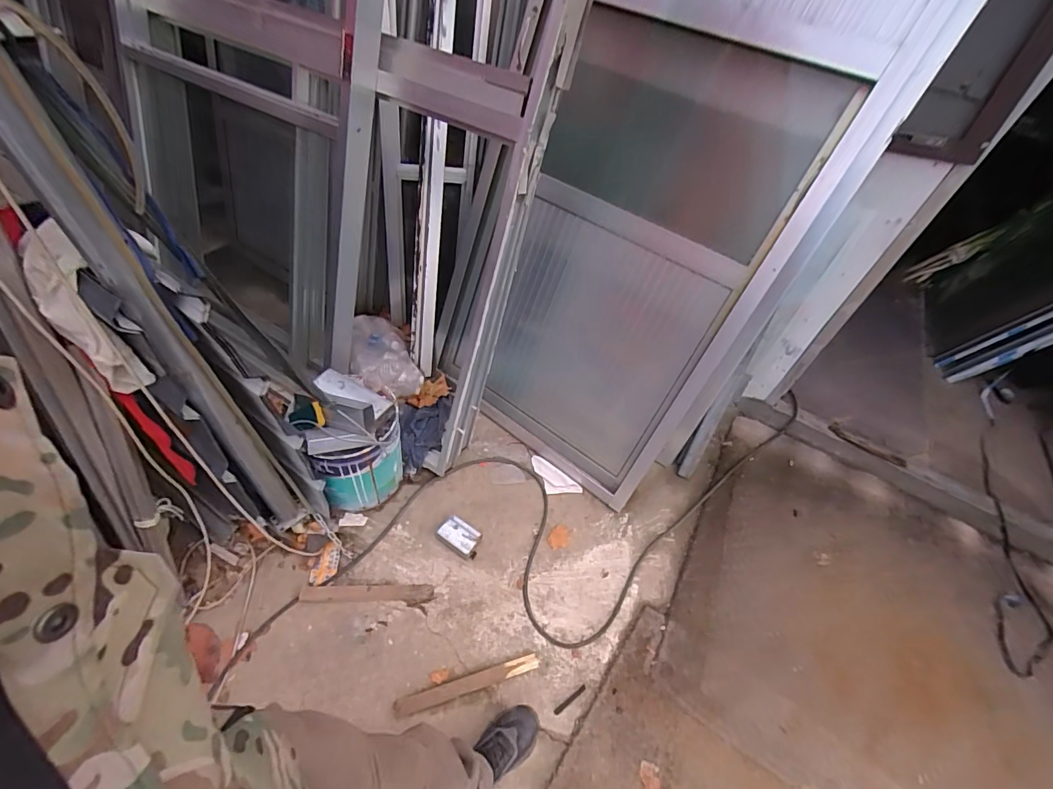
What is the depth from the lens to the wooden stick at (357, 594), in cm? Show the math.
Edge pixels: (300, 592), (434, 595)
Actual size across the view ≈ 38.8 cm
Size in pixels = √((434 - 300)² + (595 - 592)²) = 134 px
Focal length ≈ 440 px
Distance from the camera = focal length · actual size / size in pixels = 440 · 38.8 / 134 = 127.4 cm
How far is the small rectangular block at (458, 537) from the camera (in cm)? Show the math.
Edge pixels: (438, 527), (475, 554)
Actual size across the view ≈ 14.5 cm
Size in pixels = √((475 - 438)² + (554 - 527)²) = 46 px
Distance from the camera = focal length · actual size / size in pixels = 440 · 14.5 / 46 = 138.7 cm
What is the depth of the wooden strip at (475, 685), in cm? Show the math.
Edge pixels: (393, 711), (538, 660)
Actual size across the view ≈ 40.3 cm
Size in pixels = √((538 - 393)² + (711 - 660)²) = 154 px
Distance from the camera = focal length · actual size / size in pixels = 440 · 40.3 / 154 = 115.1 cm
